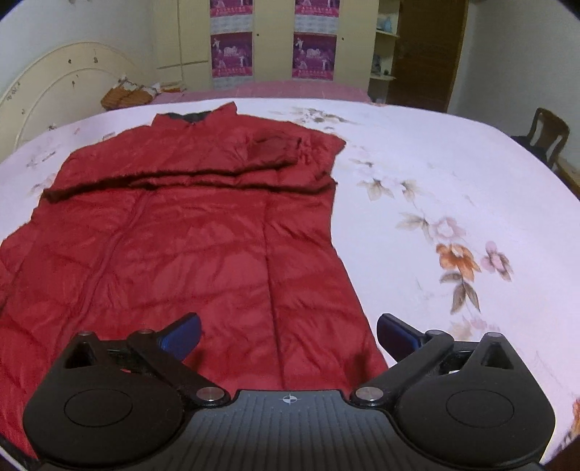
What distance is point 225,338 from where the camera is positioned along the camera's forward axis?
0.588 ft

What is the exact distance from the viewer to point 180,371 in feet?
0.219

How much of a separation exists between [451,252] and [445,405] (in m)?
0.264

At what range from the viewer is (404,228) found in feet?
0.957

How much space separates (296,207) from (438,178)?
26.8 cm

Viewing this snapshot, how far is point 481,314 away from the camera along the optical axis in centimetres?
20.9

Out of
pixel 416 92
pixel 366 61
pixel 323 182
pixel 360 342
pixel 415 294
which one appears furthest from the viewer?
pixel 416 92

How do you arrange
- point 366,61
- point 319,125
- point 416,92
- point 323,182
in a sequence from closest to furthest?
point 323,182, point 319,125, point 366,61, point 416,92

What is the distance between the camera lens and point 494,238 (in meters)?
0.290

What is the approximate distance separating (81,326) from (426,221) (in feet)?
1.240

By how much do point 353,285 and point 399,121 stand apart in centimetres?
52.5

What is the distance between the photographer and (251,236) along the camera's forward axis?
0.815ft

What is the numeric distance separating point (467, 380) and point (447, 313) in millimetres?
185

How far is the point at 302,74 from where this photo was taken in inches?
83.22

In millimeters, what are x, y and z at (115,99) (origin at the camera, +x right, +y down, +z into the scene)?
(-1245, -1075, 1383)

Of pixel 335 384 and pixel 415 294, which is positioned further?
pixel 415 294

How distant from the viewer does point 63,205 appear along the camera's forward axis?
0.286 m

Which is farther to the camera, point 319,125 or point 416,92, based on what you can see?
point 416,92

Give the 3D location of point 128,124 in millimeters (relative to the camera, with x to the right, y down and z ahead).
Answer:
(-420, -327, 548)

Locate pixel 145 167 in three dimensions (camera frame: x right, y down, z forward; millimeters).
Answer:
(-193, -111, 311)

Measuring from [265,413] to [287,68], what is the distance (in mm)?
2645

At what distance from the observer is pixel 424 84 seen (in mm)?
2413

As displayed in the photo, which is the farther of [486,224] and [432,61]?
[432,61]
